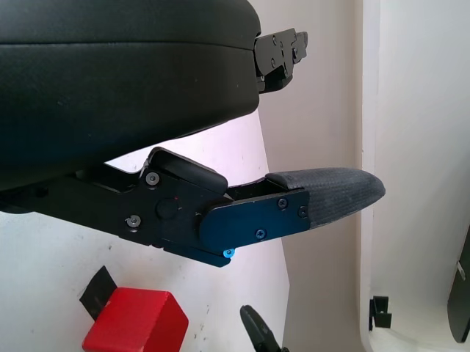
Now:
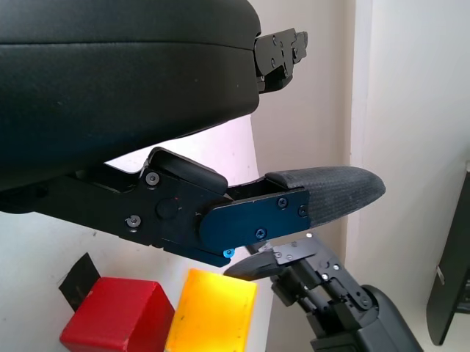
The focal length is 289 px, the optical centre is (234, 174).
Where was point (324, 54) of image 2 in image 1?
[332, 53]
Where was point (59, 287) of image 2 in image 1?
[80, 299]
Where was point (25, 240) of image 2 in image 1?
[47, 258]
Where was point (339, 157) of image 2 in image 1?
[351, 155]
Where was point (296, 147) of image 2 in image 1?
[307, 147]
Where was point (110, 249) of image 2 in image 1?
[125, 260]
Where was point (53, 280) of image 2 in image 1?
[74, 293]
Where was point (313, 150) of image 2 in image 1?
[324, 149]
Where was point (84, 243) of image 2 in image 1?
[100, 257]
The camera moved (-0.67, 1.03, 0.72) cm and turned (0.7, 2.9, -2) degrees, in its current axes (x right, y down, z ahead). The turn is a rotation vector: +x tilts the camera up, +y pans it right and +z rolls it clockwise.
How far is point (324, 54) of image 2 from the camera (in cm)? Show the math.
Same point in image 1: (332, 53)
Lens distortion: small
Corrected for the turn = (332, 53) rotated by (-0.7, -2.9, 2) degrees = (320, 62)
Parallax in y = 62 − 54 = 8 px, too small to triangulate
Depth ≈ 49.8 cm
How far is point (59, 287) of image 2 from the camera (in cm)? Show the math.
Same point in image 1: (80, 299)
Lens distortion: small
Corrected for the turn = (80, 299) rotated by (-0.7, -2.9, 2) degrees = (55, 301)
Parallax in y = 301 − 287 = 14 px
Pixels from centre = 301 − 174 = 127 px
Depth = (focal length × move down − pixels from centre × move ahead) / parallax = (289 × 1.03 − 127 × 0.72) / 14 = (297.67 − 91.44) / 14 = 206.23 / 14 = 14.7 cm
